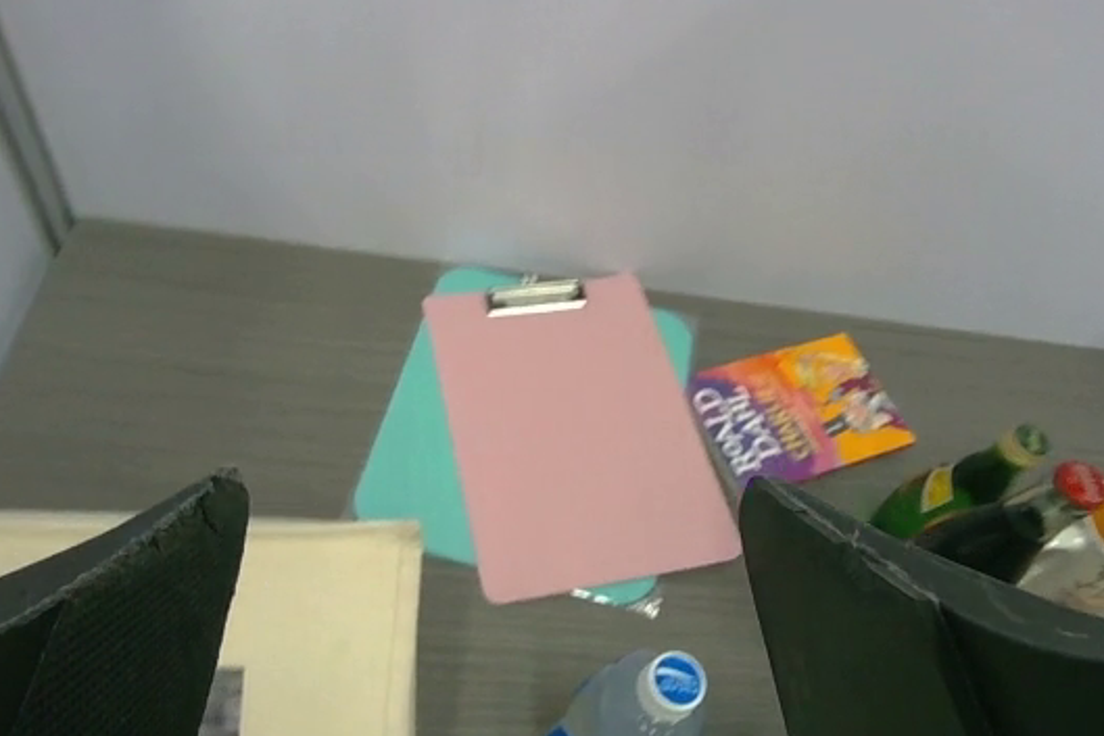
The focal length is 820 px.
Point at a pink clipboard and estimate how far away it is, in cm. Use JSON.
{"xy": [587, 472], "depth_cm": 69.5}
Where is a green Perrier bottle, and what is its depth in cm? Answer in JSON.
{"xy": [967, 482], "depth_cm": 59.4}
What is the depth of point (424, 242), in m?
0.793
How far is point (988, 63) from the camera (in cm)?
61.7
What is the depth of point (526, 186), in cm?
73.0
